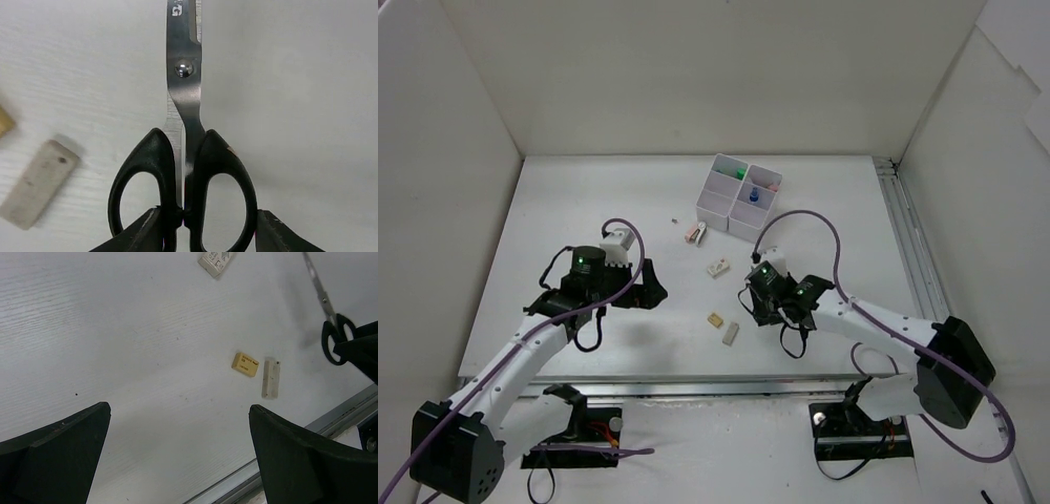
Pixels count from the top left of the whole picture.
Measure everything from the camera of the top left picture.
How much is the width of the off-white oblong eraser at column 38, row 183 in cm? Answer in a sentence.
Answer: The width of the off-white oblong eraser at column 38, row 183 is 2.1 cm.
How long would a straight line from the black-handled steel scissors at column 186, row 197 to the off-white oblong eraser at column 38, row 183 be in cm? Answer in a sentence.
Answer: The straight-line distance between the black-handled steel scissors at column 186, row 197 and the off-white oblong eraser at column 38, row 183 is 9.4 cm.
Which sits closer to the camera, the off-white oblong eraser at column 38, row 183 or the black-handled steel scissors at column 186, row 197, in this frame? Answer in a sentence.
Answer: Of the off-white oblong eraser at column 38, row 183 and the black-handled steel scissors at column 186, row 197, the camera is closer to the black-handled steel scissors.
